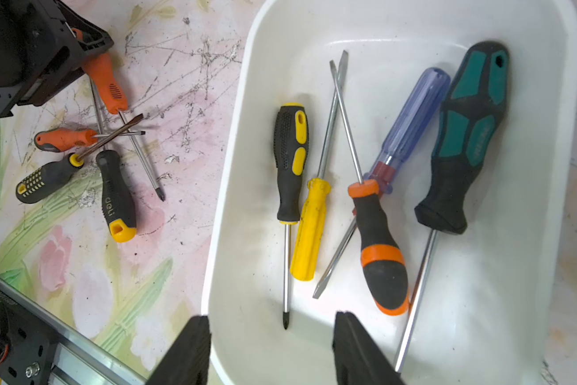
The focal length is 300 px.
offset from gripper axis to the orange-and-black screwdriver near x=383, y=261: right 0.069 metres, then down 0.045 metres
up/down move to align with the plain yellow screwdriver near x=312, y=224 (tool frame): down 0.046 metres
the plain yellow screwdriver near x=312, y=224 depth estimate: 0.214 metres
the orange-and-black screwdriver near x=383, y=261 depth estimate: 0.183 metres
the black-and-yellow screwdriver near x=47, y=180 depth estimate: 0.317 metres
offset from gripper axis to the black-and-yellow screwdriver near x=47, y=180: left 0.238 metres, then down 0.072 metres
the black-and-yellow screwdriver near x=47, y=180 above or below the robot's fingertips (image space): above
